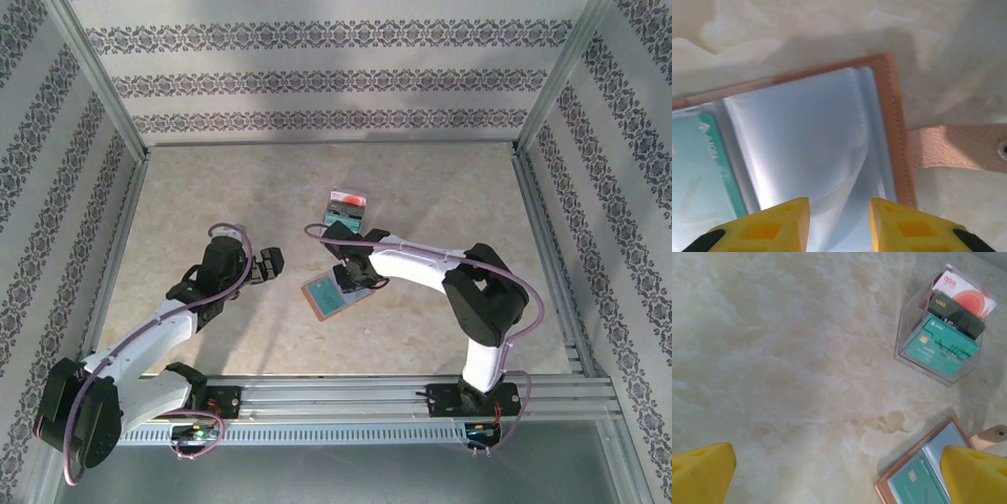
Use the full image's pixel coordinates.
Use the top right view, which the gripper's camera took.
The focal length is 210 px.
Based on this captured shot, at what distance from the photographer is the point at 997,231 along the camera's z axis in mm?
122

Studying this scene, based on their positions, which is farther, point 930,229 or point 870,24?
point 870,24

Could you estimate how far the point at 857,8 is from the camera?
0.320ft

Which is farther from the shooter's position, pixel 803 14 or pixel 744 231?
pixel 803 14

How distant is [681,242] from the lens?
109 mm

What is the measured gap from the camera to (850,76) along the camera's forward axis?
0.320 feet

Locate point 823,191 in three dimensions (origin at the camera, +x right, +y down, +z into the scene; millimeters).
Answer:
(-8, 33, 105)

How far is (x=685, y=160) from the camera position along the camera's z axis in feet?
0.326

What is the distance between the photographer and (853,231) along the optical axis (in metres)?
0.111

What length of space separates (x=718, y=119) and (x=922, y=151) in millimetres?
102

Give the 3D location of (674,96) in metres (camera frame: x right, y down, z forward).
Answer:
(-0.082, -0.014, 0.103)

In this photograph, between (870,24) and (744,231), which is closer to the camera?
(744,231)

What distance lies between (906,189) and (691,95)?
12.0cm

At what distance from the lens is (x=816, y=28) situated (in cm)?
9.9

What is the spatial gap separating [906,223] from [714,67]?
108 mm

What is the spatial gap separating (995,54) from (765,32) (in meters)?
0.112

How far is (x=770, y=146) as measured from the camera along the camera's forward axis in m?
0.099
